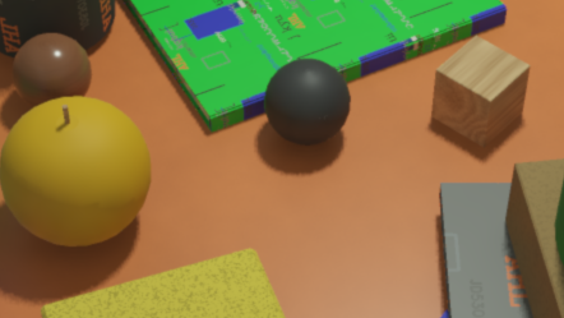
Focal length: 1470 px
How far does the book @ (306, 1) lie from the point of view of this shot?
It's 31.2 inches away.
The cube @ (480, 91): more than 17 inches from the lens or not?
yes
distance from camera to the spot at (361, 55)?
Maybe 30.0 inches.
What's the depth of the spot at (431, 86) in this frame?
Close to 30.0 inches.
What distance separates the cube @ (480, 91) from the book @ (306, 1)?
Best guess: 4.9 inches.
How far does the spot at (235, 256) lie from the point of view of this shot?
The camera is 25.8 inches from the spot at (235, 256).
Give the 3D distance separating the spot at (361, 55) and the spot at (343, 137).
The distance is about 2.0 inches.
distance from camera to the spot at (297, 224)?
The spot at (297, 224) sits about 27.6 inches away.
